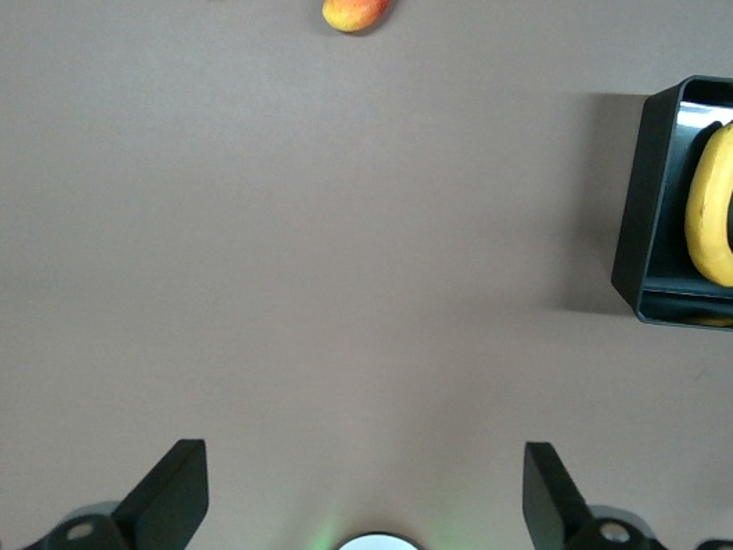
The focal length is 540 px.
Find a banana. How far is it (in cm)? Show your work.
Pixel: (719, 164)
Endpoints: (710, 138), (727, 287)
Apparent size = √((727 − 710)² + (287 − 138)²) = 150 px
Actual size ≈ 16.9 cm
Depth = focal length × actual size / apparent size = 540 × 16.9 / 150 = 60.8 cm
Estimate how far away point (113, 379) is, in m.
0.697
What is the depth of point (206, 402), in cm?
70.0
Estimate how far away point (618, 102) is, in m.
0.597
